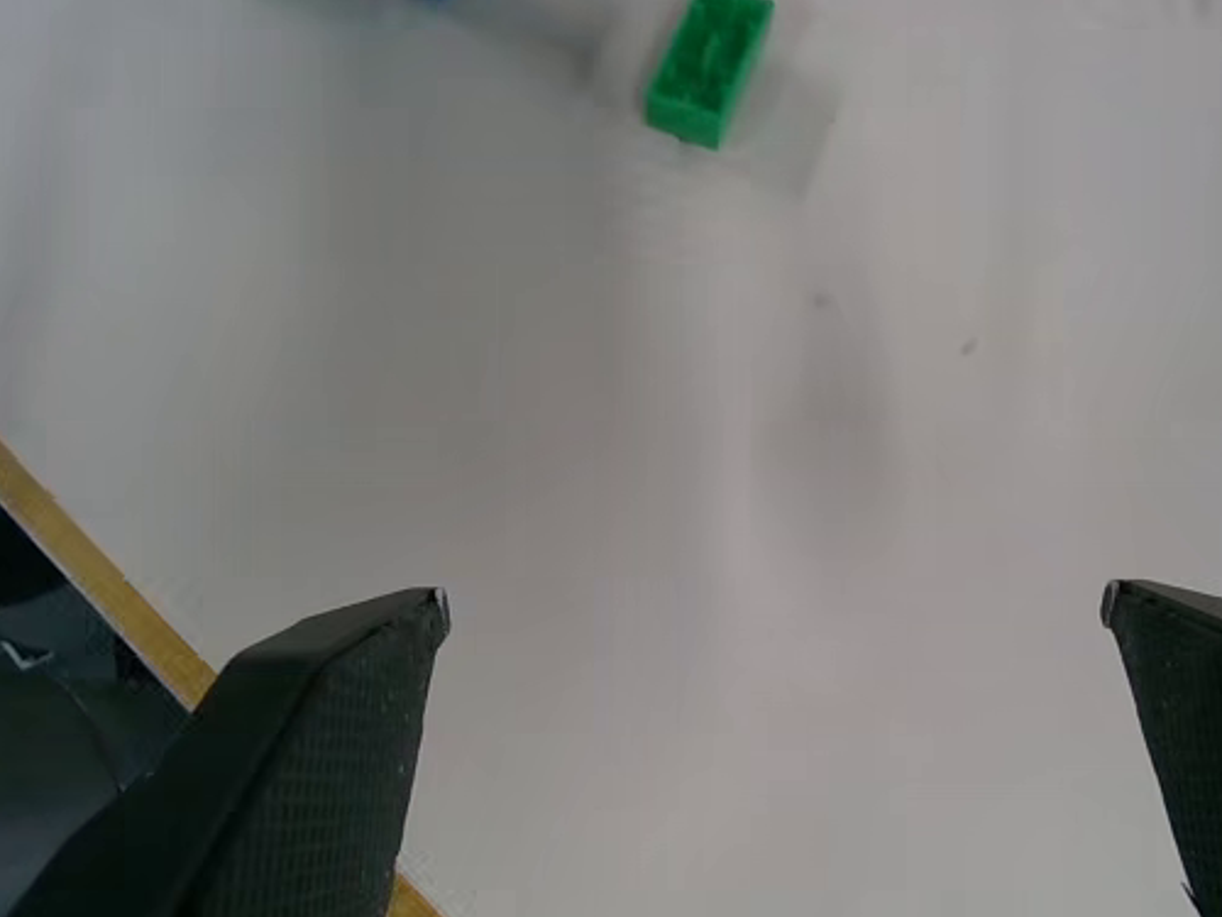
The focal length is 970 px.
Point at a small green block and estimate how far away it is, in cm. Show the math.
Location: (709, 62)
Edges: (669, 44), (747, 79)
Apparent size = sqrt((747 - 669)^2 + (79 - 44)^2) = 85 px
Physical size ≈ 1.8 cm
Depth = focal length * physical size / apparent size = 970 * 1.8 / 85 = 20.5 cm
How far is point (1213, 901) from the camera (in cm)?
8.2
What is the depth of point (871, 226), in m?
0.203
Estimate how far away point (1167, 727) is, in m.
0.091
